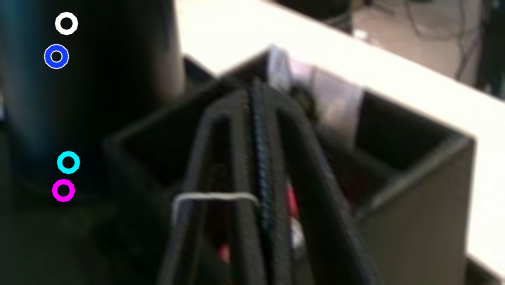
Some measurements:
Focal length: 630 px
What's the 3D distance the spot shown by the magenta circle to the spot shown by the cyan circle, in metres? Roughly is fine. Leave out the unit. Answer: 0.02
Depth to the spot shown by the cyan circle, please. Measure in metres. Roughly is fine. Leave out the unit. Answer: 0.40
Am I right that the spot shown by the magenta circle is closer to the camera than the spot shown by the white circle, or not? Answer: nope
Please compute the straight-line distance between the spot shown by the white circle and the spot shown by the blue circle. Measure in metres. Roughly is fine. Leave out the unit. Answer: 0.02
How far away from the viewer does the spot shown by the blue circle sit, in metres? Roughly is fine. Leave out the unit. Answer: 0.36
